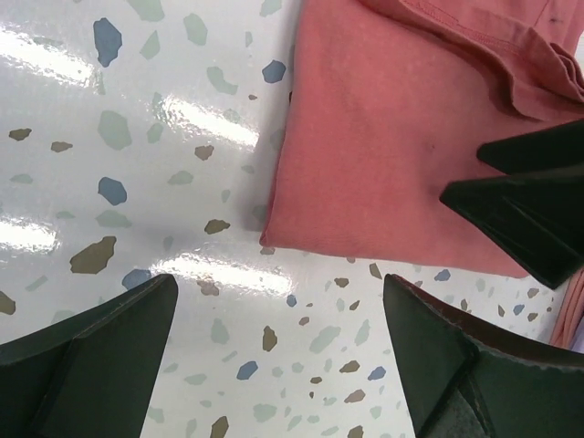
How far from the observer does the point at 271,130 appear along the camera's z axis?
0.717 ft

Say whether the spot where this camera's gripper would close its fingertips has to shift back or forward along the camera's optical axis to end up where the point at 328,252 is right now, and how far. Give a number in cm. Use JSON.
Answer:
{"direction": "forward", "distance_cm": 9.5}

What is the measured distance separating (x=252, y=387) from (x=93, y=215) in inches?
6.11

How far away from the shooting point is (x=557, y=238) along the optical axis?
0.19 meters

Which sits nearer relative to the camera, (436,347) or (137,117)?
(436,347)

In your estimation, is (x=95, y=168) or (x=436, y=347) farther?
(x=95, y=168)

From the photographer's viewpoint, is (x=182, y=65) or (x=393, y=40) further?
(x=393, y=40)

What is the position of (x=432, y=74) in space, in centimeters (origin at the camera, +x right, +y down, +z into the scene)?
(9.5, -10.4, 25.0)

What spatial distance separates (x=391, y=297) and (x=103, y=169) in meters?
0.15

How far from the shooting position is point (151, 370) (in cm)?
12.0

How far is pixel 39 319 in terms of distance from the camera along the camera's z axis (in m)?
0.18

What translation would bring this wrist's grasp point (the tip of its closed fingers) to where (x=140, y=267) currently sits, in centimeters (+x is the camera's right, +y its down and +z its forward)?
(-8.1, 0.2, 5.2)

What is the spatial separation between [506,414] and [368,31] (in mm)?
228

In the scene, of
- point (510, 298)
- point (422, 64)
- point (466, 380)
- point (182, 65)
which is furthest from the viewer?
point (510, 298)

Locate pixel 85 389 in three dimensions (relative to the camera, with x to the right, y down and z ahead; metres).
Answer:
(-0.050, 0.039, 0.083)

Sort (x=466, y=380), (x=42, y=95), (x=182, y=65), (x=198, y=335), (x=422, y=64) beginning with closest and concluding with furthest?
(x=466, y=380)
(x=42, y=95)
(x=182, y=65)
(x=198, y=335)
(x=422, y=64)

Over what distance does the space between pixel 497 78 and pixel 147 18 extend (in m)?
0.25

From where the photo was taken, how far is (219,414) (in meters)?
0.24

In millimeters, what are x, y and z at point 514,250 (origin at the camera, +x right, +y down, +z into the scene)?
(123, 16, 201)

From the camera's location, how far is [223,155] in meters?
0.21

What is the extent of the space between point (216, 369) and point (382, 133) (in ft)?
0.64

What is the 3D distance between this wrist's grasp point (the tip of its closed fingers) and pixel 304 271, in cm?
10.2

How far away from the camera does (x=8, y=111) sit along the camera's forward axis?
0.16m

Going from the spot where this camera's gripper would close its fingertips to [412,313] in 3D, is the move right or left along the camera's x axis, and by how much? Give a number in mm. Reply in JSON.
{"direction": "right", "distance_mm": 44}

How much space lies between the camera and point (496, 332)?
0.09 meters

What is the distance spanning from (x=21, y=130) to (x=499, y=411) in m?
0.21

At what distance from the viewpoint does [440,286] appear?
0.32 metres
